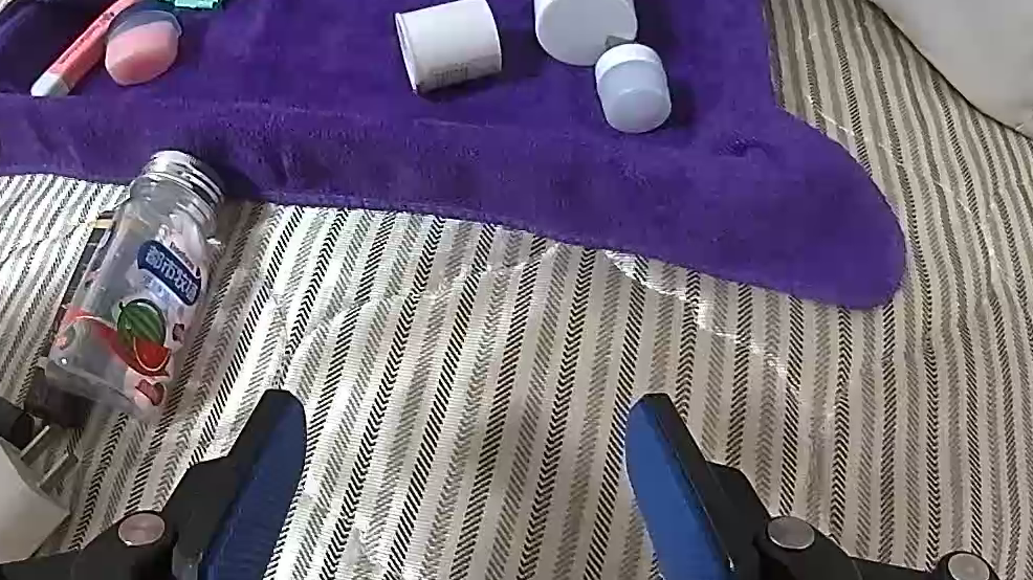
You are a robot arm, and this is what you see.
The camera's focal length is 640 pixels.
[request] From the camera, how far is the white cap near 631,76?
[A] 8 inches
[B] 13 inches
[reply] [A] 8 inches
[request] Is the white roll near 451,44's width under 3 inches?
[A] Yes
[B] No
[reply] [A] Yes
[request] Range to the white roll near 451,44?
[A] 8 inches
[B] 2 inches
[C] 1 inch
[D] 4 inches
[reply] [A] 8 inches
